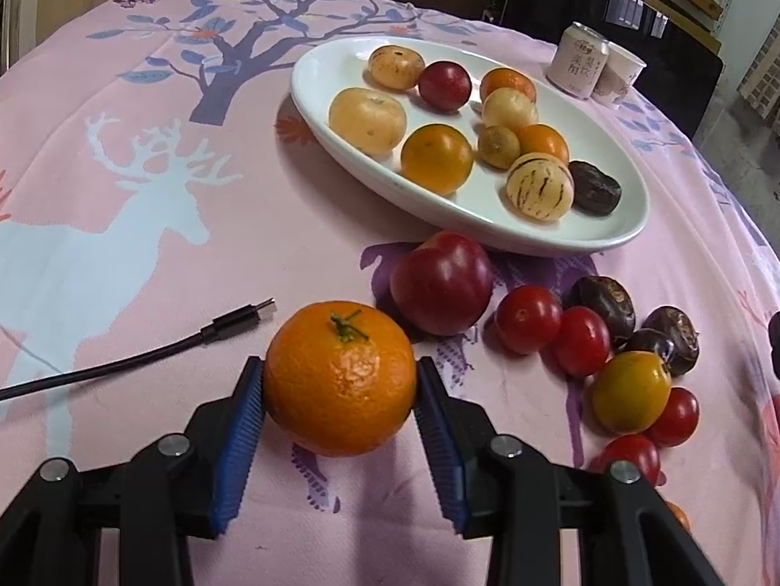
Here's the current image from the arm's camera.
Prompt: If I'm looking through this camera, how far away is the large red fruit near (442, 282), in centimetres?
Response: 14.4 centimetres

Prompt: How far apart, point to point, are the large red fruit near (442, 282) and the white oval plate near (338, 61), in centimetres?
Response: 21.6 centimetres

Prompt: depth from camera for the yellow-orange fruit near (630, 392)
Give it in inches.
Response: 5.2 inches

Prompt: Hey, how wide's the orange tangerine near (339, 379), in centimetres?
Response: 4.1 centimetres

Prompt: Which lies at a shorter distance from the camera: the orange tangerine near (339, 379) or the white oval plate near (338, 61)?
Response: The orange tangerine

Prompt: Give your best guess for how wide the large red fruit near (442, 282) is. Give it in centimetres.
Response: 4.0 centimetres

